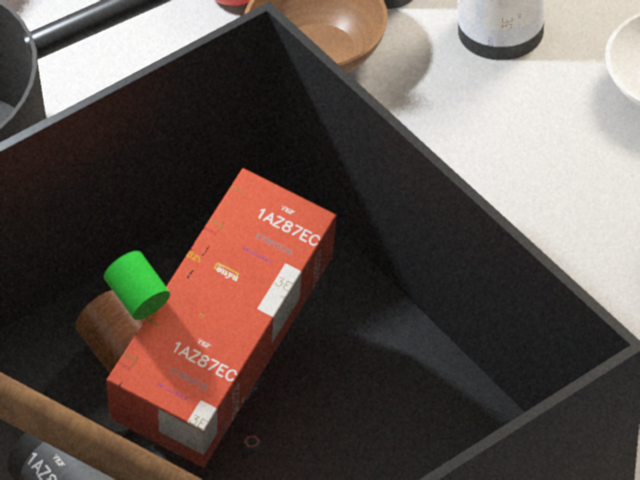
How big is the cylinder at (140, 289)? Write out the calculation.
Physical size: about 4.3 cm
Edge pixels: (118, 259), (156, 311)
Size in the image = sqrt((156 - 118)^2 + (311 - 259)^2) = 64 px
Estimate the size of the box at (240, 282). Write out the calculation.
Physical size: about 19.0 cm
Edge pixels: (147, 437), (294, 195)
Size in the image = sqrt((294 - 147)^2 + (437 - 195)^2) = 283 px
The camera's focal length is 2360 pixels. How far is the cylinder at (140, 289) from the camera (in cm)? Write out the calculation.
Depth = focal length * physical size / size in the image = 2360 * 4.3 / 64 = 158.6 cm
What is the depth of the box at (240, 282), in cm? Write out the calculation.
Depth = focal length * physical size / size in the image = 2360 * 19.0 / 283 = 158.4 cm
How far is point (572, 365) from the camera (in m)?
1.52
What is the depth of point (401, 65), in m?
1.86
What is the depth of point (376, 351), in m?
1.67
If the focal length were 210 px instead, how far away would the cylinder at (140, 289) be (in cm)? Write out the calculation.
Depth = focal length * physical size / size in the image = 210 * 4.3 / 64 = 14.1 cm
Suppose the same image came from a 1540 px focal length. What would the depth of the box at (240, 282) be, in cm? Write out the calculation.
Depth = focal length * physical size / size in the image = 1540 * 19.0 / 283 = 103.4 cm
